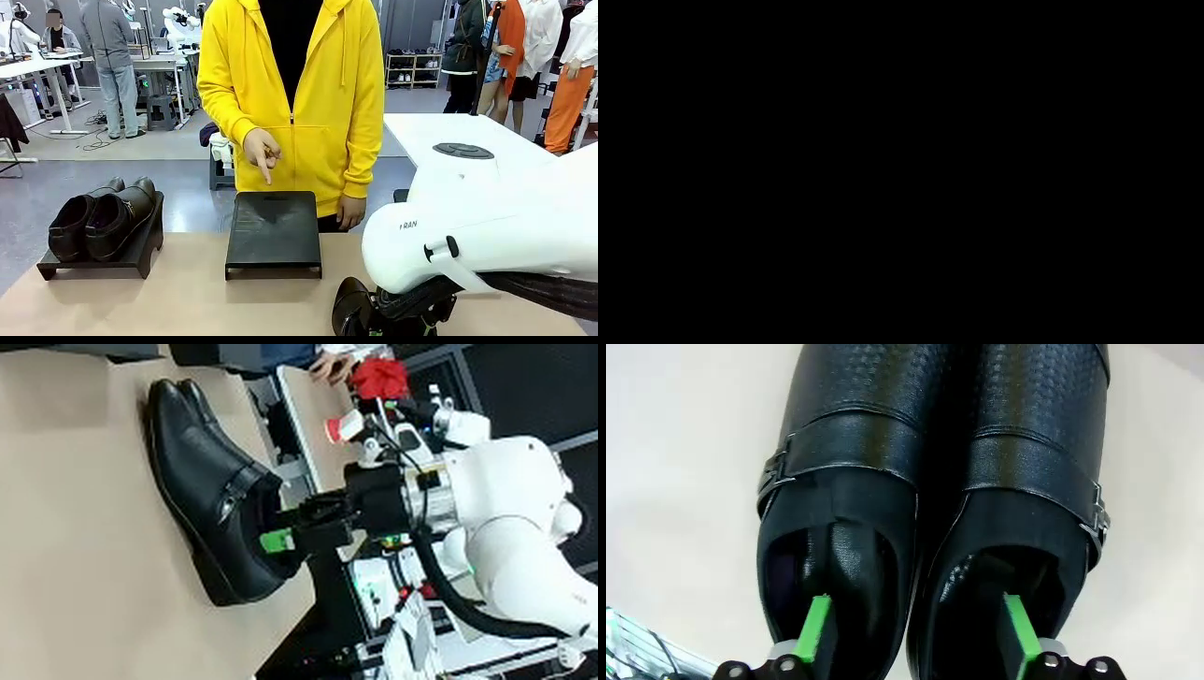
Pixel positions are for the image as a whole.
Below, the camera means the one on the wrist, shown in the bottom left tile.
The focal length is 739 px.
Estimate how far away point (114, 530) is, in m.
0.67
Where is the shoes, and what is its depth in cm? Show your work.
Location: (200, 467)
Edge pixels: (171, 380), (271, 593)
Size in the image = √((271 − 171)² + (593 − 380)²) = 235 px
Physical size ≈ 26.2 cm
Depth = focal length × physical size / size in the image = 739 × 26.2 / 235 = 82.4 cm
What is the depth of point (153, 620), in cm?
68.4
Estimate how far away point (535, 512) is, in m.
0.79
